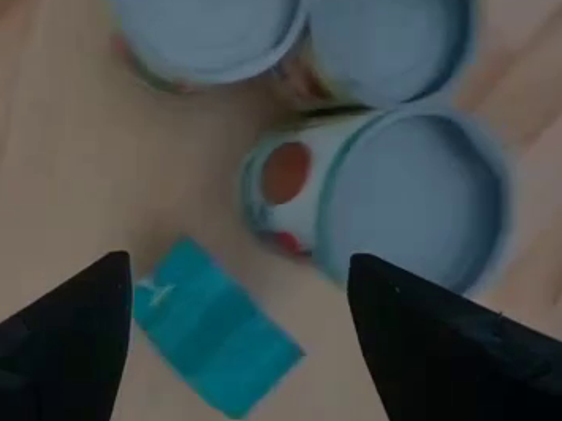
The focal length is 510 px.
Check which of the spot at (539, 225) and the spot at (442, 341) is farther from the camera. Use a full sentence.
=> Between the spot at (442, 341) and the spot at (539, 225), the one that lies farther from the camera is the spot at (539, 225).
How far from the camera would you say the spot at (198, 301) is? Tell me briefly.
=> The spot at (198, 301) is at a depth of 7.0 inches.
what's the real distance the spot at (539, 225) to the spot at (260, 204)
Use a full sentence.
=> A string stretched from the spot at (539, 225) to the spot at (260, 204) would measure 9.4 inches.
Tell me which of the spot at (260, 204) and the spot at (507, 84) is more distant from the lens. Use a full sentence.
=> As for the spot at (260, 204) and the spot at (507, 84), the farther away is the spot at (507, 84).
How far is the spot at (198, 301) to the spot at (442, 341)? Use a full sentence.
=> A straight line from the spot at (198, 301) to the spot at (442, 341) would be 4.4 inches long.
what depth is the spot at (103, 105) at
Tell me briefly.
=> The spot at (103, 105) sits 7.8 inches from the camera.
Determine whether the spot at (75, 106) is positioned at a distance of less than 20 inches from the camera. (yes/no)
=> yes
